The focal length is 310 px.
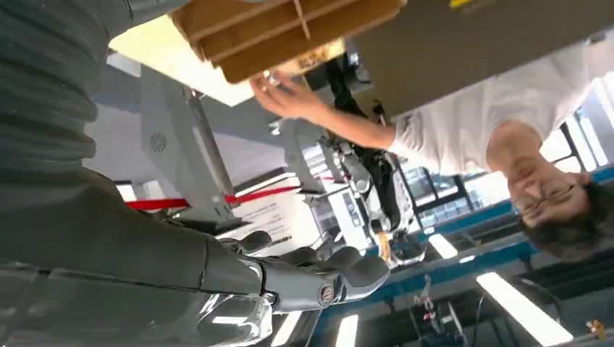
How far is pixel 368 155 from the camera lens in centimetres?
218.2

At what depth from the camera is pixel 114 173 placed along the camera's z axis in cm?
338.0

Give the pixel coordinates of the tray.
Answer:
(289, 32)

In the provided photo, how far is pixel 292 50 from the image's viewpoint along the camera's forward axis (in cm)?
31.7

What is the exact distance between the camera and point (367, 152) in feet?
7.14
